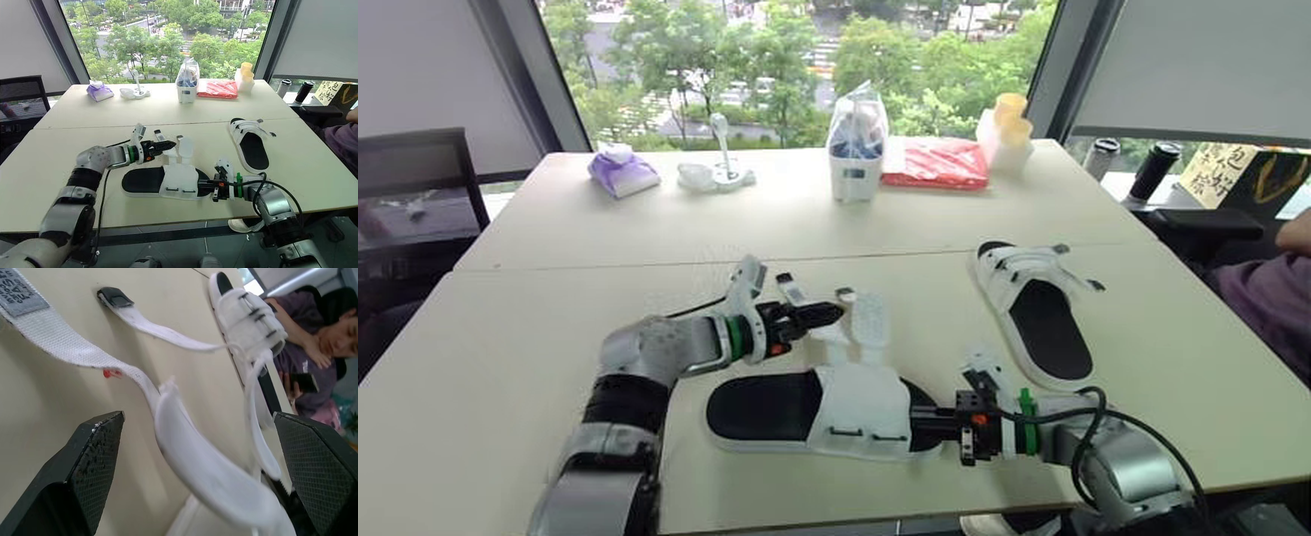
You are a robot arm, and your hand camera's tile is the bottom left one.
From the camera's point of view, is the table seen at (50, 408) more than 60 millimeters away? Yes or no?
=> Yes.
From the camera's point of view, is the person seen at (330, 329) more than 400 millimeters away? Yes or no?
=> Yes.
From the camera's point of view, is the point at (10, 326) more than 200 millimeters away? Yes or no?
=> No.
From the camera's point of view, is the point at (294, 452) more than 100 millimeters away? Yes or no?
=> No.
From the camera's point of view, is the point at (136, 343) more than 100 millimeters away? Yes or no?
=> Yes.
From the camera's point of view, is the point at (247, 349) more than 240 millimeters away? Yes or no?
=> Yes.
